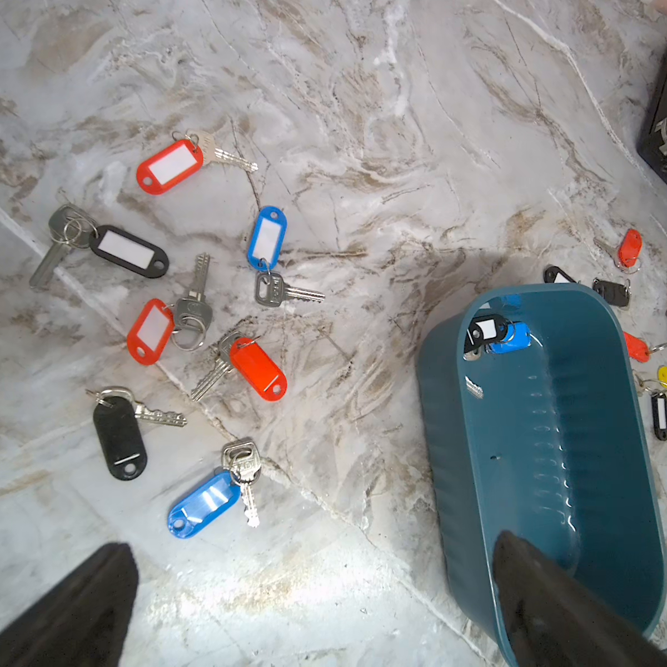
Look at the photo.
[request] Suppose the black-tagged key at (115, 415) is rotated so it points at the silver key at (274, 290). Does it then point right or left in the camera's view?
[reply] right
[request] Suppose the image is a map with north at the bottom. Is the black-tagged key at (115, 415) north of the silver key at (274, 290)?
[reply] yes
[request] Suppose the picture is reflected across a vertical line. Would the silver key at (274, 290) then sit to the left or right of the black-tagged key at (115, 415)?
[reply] left
